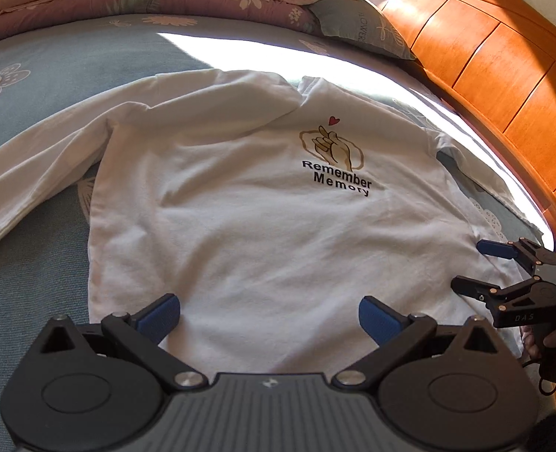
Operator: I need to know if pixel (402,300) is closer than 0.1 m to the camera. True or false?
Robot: False
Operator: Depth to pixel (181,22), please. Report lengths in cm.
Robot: 52.6 cm
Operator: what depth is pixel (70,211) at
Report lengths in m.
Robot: 0.151 m
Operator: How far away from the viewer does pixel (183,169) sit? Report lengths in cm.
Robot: 20.2 cm
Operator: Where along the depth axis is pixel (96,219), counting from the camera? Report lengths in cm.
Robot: 15.1 cm
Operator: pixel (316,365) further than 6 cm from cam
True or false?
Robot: True
